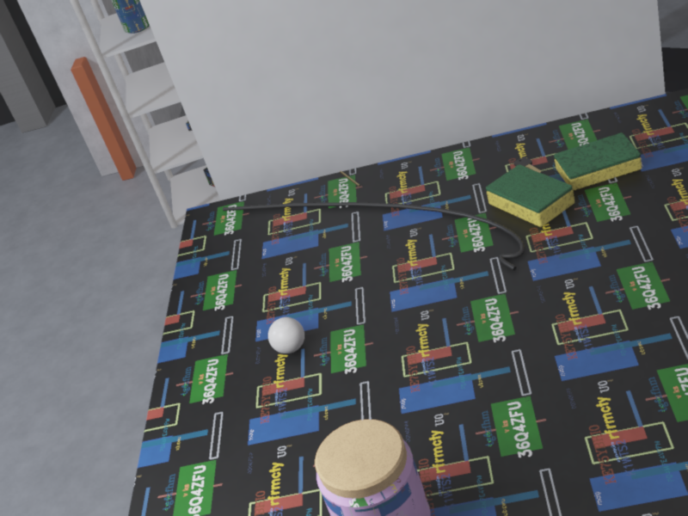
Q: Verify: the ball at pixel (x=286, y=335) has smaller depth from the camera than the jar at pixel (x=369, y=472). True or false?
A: False
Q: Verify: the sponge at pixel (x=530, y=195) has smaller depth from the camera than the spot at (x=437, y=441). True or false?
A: False
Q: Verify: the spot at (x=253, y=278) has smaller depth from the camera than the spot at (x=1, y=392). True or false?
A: True
